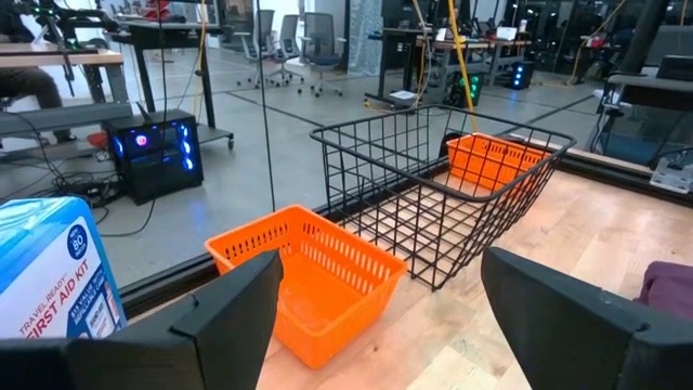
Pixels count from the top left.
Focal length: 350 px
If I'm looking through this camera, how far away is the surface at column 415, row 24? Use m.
3.87 meters
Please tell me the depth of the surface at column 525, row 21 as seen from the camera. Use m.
4.36 meters
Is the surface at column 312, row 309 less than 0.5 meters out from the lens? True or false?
true
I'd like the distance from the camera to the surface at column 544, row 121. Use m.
3.39 meters
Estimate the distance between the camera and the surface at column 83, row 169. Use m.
2.14 meters
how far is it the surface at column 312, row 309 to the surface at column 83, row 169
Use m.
2.44 meters
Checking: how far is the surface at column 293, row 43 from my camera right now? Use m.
4.32 meters
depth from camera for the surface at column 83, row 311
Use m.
0.22 meters
